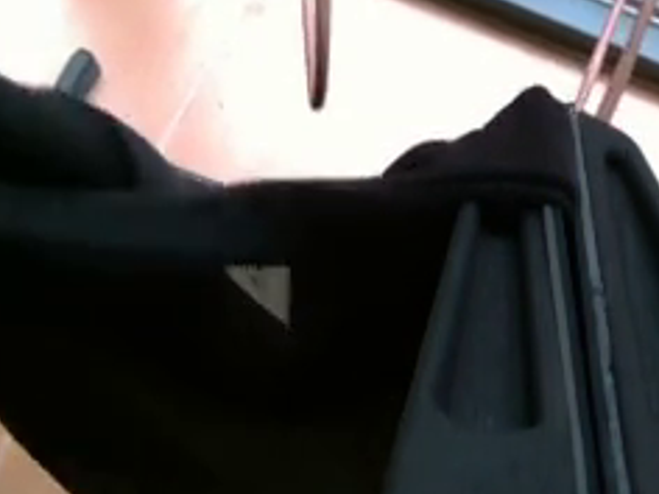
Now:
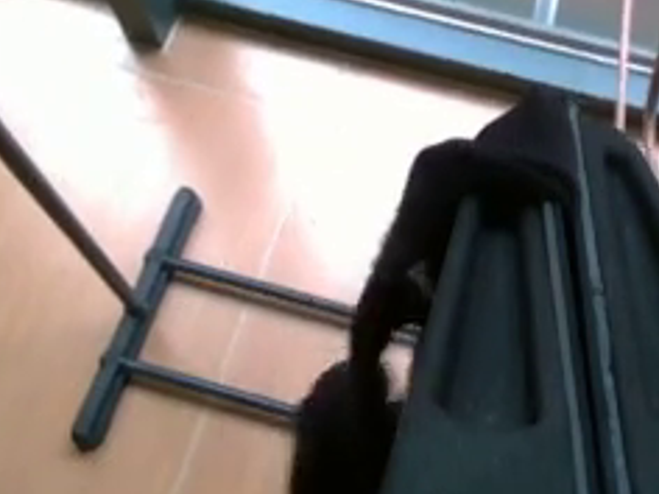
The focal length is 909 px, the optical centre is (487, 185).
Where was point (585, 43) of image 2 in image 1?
out of view
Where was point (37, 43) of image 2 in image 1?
out of view
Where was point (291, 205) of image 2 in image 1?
[200, 83]
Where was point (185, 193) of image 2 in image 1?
[83, 56]
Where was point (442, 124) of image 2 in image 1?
[370, 19]
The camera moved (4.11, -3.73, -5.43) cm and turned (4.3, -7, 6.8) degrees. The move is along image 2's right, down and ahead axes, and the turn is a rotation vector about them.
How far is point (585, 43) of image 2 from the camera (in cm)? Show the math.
Match in image 1: out of view, so can't triangulate
Depth by eye ≈ 147.5 cm
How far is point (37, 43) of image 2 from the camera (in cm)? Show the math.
Match in image 1: out of view, so can't triangulate
Depth by eye ≈ 148.9 cm
